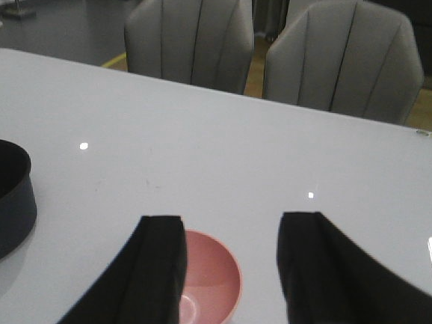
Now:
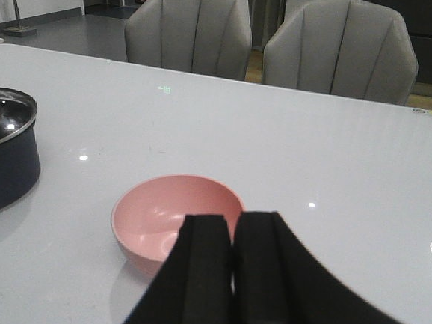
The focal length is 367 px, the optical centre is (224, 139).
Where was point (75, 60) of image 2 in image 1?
[72, 69]
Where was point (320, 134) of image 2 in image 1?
[321, 162]
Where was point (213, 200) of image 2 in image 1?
[210, 259]
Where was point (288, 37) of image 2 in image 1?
[292, 41]
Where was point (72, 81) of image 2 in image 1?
[70, 96]
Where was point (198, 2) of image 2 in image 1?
[199, 0]
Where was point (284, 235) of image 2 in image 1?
on the gripper
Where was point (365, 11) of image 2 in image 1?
[372, 15]
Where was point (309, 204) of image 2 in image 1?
hidden
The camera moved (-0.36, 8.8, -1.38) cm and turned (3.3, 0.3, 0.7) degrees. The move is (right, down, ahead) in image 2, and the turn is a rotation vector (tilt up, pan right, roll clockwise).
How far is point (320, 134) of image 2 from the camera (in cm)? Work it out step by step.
Same point in image 1: (321, 162)
Lens distortion: small
Without the rotation = (321, 162) rotated by (-3.3, -0.3, -0.7) degrees = (320, 182)
Shift in y = 182 − 134 = 48 px
Pixels from centre = 182 − 139 = 43 px
Depth = (focal length × move down − pixels from centre × move ahead) ÷ shift = (367 × 8.8 − 43 × (-1.38)) ÷ 48 = (3229.6 − (-59.34)) ÷ 48 = 3288.94 ÷ 48 = 68.5 cm
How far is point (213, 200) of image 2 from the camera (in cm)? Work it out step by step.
Same point in image 1: (210, 259)
Lens distortion: small
Without the rotation = (210, 259) rotated by (-3.3, -0.3, -0.7) degrees = (209, 283)
Shift in y = 283 − 200 = 83 px
Pixels from centre = 283 − 139 = 144 px
Depth = (focal length × move down − pixels from centre × move ahead) ÷ shift = (367 × 8.8 − 144 × (-1.38)) ÷ 83 = (3229.6 − (-198.72)) ÷ 83 = 3428.32 ÷ 83 = 41.3 cm
